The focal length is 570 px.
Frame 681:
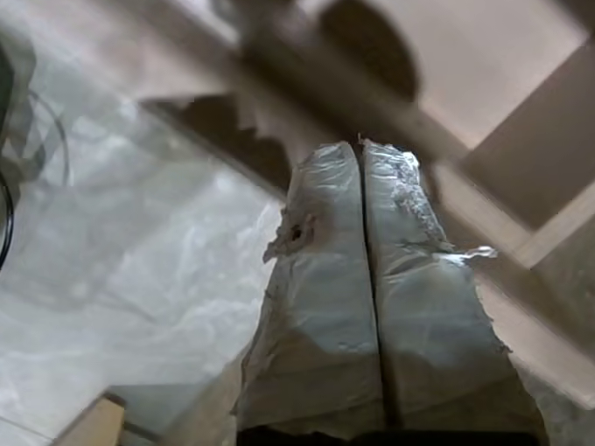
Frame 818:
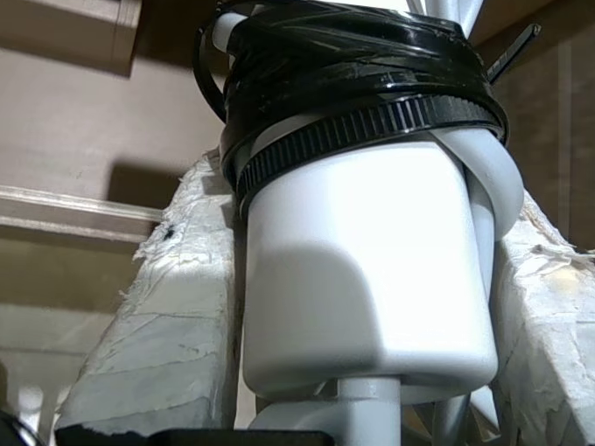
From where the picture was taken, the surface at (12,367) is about 77 cm away.
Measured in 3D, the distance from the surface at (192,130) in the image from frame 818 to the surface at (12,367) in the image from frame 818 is 43 cm.
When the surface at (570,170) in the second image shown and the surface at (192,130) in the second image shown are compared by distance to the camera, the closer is the surface at (570,170) in the second image shown.
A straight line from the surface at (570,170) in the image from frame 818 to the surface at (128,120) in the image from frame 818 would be 44 cm long.
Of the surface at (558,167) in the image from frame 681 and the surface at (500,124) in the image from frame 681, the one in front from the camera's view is the surface at (558,167) in the image from frame 681.
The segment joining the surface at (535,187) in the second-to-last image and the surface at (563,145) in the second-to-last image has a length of 3 cm.
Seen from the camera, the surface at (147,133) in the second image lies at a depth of 60 cm.
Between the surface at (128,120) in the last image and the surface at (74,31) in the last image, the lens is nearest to the surface at (74,31) in the last image.
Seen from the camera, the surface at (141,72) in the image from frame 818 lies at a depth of 61 cm.
